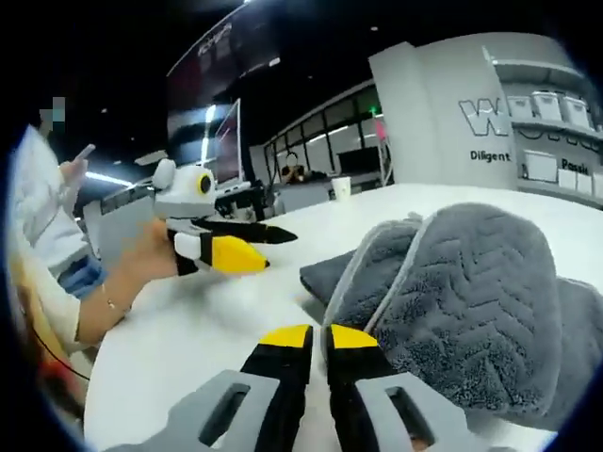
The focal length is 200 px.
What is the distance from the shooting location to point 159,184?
0.18 m

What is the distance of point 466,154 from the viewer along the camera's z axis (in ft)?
5.59

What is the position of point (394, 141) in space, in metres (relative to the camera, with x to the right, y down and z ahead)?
(1.096, -1.243, 2.310)

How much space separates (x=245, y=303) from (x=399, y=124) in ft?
9.02

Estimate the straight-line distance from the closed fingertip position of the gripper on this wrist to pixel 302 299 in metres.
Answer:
0.08

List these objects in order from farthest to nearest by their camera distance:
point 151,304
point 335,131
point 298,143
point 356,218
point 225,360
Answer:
1. point 298,143
2. point 335,131
3. point 356,218
4. point 151,304
5. point 225,360

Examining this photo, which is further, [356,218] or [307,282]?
[356,218]

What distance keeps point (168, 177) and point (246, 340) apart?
0.20 meters

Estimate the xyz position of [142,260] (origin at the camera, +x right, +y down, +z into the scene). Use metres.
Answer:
(-0.195, 0.030, 0.166)

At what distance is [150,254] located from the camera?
17.2 centimetres

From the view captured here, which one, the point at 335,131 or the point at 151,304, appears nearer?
the point at 151,304

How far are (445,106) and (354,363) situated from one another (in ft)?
9.07

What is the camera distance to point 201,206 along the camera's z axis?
0.22 m

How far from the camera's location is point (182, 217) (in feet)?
0.63

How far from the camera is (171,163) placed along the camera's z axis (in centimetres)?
18.4

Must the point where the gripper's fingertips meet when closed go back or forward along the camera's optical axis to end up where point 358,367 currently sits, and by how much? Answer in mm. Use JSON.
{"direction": "back", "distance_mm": 60}

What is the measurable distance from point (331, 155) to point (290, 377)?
4.57m

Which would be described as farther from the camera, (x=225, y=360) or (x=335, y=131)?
(x=335, y=131)

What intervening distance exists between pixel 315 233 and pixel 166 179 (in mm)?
313

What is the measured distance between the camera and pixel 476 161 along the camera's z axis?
5.366 feet

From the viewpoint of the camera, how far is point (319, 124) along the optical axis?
4106 millimetres

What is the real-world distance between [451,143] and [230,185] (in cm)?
250.5

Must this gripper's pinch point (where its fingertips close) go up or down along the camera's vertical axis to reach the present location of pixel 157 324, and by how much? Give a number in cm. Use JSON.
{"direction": "down", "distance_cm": 6.2}

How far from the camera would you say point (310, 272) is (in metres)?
0.18

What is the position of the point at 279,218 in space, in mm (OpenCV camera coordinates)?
(-110, -51, 658)

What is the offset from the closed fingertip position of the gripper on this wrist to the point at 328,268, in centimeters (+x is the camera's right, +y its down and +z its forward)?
(0.3, -2.4, 5.2)

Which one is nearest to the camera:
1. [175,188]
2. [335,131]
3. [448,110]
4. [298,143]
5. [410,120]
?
[175,188]
